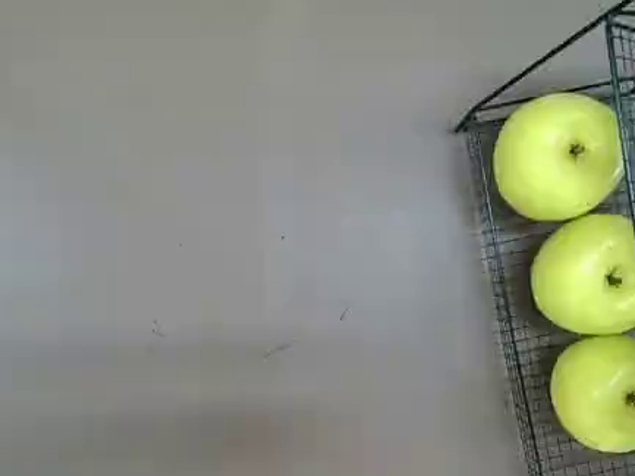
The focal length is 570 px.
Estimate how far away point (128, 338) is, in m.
0.576
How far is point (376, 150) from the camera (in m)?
0.568
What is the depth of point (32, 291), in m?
0.572
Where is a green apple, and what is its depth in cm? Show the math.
Pixel: (556, 152)
Edges: (558, 94), (558, 219)
Size in the image = 219 - 94 = 125 px
Actual size ≈ 10.4 cm
Depth = focal length * actual size / size in the image = 570 * 10.4 / 125 = 47.4 cm
